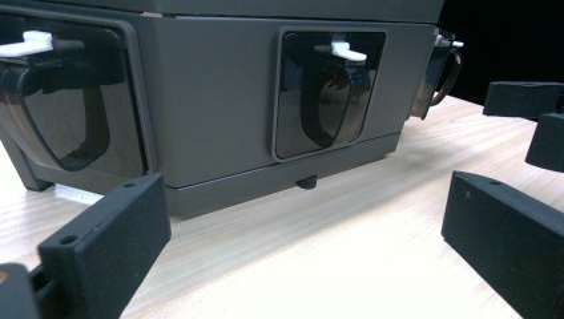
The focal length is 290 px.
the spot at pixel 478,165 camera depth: 280 mm
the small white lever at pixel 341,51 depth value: 163 mm
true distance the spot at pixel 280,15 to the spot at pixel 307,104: 54 mm
